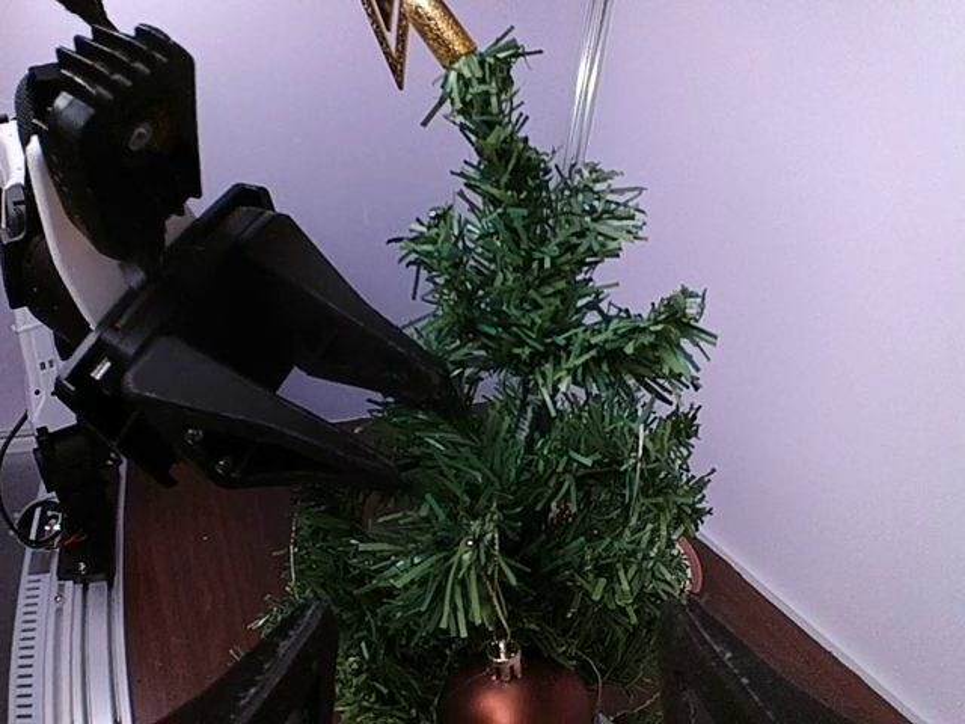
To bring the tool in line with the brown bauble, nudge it right.
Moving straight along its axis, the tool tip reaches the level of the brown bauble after 16 mm.
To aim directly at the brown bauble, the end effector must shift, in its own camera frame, down.
